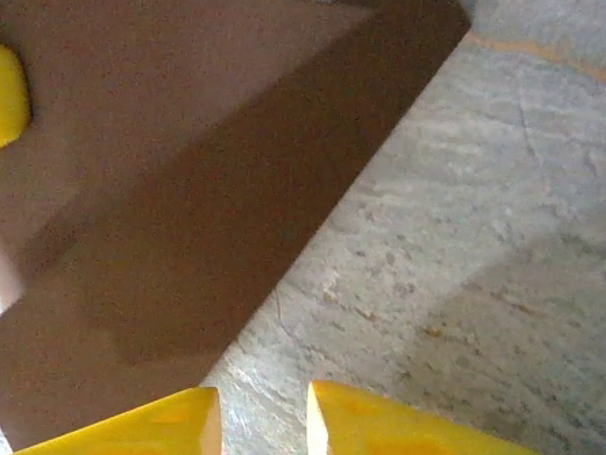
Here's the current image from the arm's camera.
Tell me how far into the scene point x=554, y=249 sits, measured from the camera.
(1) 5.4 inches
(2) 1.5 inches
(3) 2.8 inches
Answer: 3
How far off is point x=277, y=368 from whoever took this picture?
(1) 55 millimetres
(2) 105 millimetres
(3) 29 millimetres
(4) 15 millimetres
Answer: 2
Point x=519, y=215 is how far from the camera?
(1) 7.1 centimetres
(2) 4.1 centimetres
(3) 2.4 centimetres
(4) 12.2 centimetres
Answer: 1
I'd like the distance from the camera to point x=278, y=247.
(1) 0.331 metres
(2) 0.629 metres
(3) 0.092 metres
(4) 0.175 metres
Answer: 3
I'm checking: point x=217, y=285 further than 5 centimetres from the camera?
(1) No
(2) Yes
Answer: 2
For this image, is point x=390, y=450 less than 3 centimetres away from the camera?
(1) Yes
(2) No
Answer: 2
